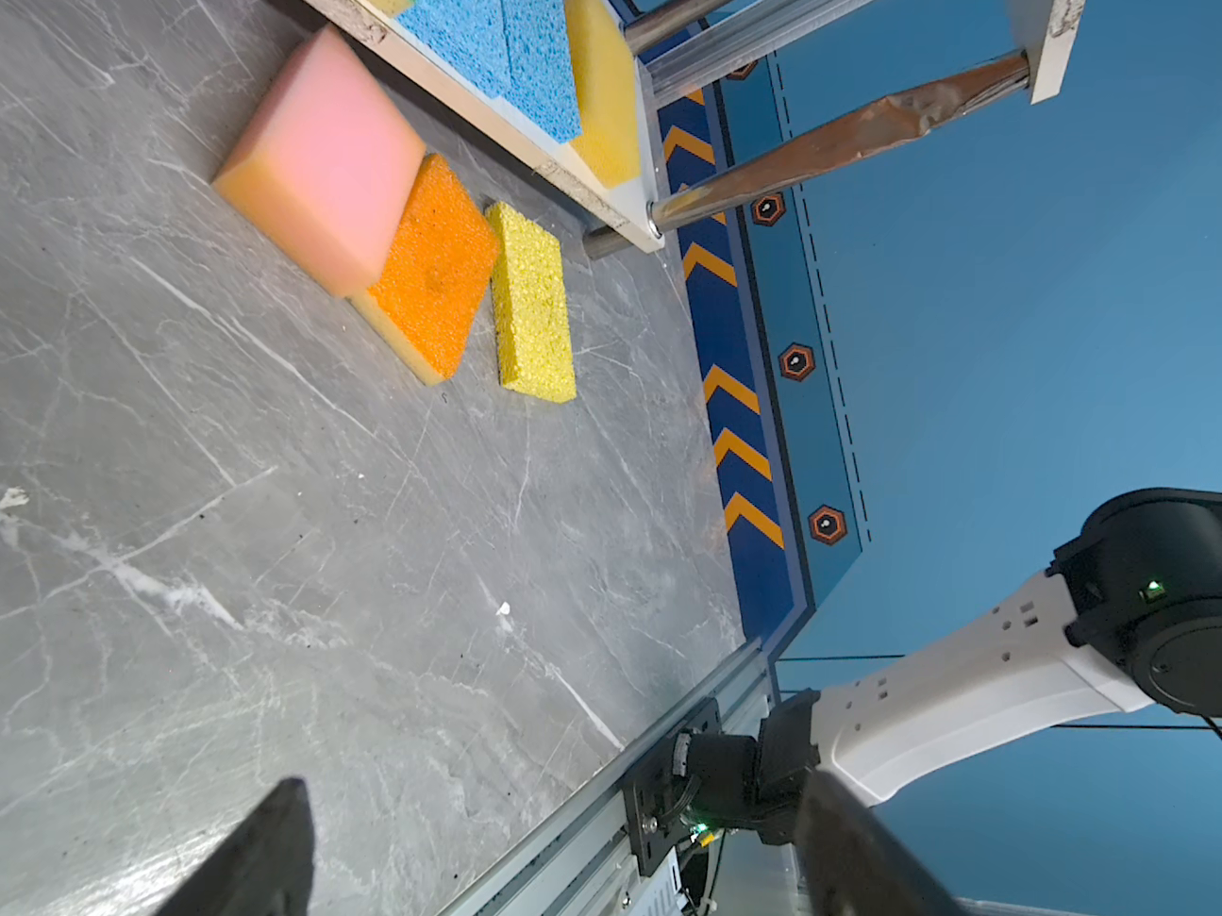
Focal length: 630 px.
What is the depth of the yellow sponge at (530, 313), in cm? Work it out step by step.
Real size ≈ 12.5 cm
Edge pixels: (520, 214), (540, 397)
Size in pixels = sqrt((540 - 520)^2 + (397 - 214)^2) = 184 px
Distance = focal length * real size / size in pixels = 630 * 12.5 / 184 = 42.8 cm
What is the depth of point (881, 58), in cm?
77.3
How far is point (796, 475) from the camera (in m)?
0.811
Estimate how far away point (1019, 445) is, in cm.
69.2
